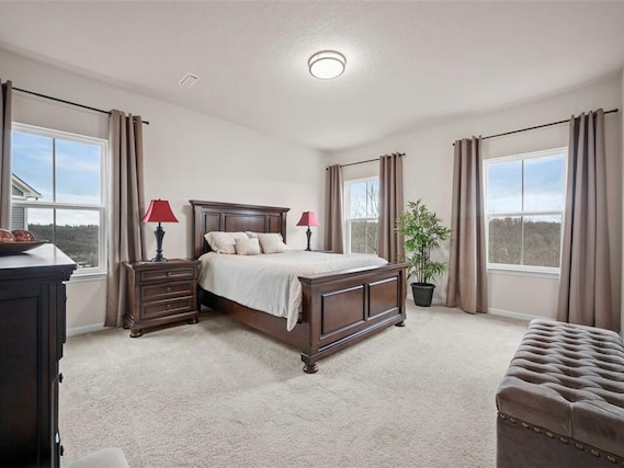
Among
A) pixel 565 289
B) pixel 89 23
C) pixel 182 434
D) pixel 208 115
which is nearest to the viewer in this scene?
pixel 182 434

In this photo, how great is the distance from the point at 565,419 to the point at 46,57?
4650 mm

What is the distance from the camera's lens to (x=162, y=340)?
3.02 metres

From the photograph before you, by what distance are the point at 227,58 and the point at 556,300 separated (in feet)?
15.2

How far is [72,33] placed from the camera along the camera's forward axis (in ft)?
8.12

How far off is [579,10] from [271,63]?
8.20 feet

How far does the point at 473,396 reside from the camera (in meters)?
2.10

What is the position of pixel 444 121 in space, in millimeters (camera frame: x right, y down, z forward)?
(1975, -1690, 4522)

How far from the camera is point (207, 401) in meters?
1.97

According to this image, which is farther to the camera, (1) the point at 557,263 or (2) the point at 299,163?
(2) the point at 299,163

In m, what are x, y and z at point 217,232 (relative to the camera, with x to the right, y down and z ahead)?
(-1.35, -0.02, 4.18)

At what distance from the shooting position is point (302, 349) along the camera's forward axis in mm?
2559

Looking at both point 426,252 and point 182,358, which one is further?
point 426,252

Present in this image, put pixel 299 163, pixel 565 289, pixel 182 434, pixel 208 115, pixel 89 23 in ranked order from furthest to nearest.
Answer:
pixel 299 163 > pixel 208 115 > pixel 565 289 > pixel 89 23 > pixel 182 434

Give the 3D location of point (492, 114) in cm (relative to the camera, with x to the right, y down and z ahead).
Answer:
(249, -165, 420)

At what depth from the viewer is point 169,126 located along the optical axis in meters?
3.88

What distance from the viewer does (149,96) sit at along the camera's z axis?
369 cm

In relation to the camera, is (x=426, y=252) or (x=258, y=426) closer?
(x=258, y=426)

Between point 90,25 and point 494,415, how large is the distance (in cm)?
411

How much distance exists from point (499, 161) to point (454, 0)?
2.67 meters

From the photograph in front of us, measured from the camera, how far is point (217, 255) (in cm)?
380

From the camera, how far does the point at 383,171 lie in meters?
5.18

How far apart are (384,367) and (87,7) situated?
12.0 ft
